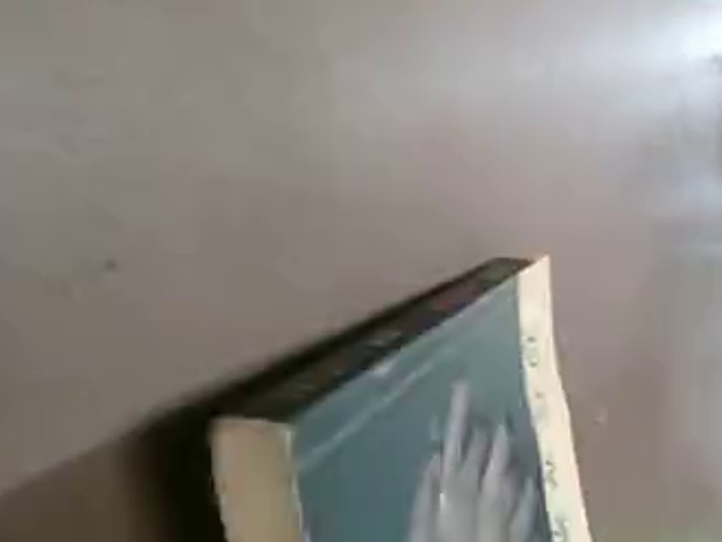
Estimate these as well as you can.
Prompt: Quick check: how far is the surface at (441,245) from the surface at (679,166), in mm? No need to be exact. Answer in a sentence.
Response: They're about 571 millimetres apart.

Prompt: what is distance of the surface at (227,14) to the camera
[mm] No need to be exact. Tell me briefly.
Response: 187 millimetres, roughly.

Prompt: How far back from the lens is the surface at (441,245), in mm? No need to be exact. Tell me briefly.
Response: Maybe 272 millimetres.

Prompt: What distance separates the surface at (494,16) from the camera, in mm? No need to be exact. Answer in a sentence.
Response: It's roughly 341 millimetres from the lens.

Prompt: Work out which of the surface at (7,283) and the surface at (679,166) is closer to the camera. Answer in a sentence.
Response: The surface at (7,283) is closer to the camera.

